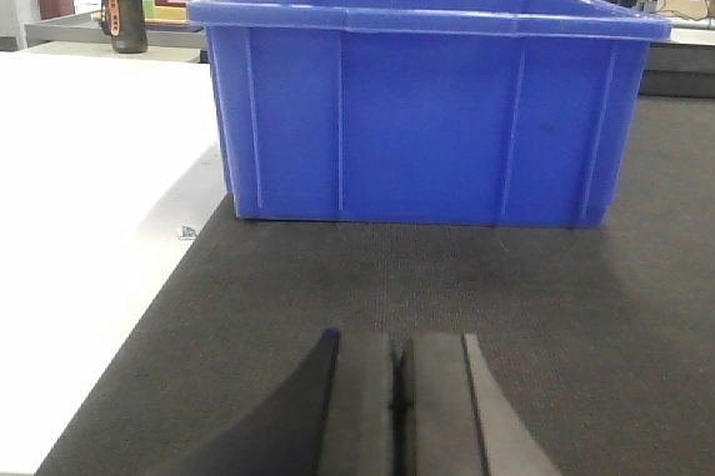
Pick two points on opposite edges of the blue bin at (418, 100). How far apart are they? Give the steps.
True span ~ 31.7 cm
Edge pixels: (214, 95), (634, 107)
Span in pixels = sqrt((634 - 214)**2 + (107 - 95)**2) = 420 px
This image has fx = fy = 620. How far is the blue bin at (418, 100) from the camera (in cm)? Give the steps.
Distance from the camera = focal length * true span / span in pixels = 620 * 31.7 / 420 = 46.8 cm
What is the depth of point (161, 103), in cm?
100.3
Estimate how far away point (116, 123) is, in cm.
88.1
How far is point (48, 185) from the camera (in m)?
0.643
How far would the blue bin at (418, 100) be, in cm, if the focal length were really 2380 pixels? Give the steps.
Distance from the camera = focal length * true span / span in pixels = 2380 * 31.7 / 420 = 179.6 cm
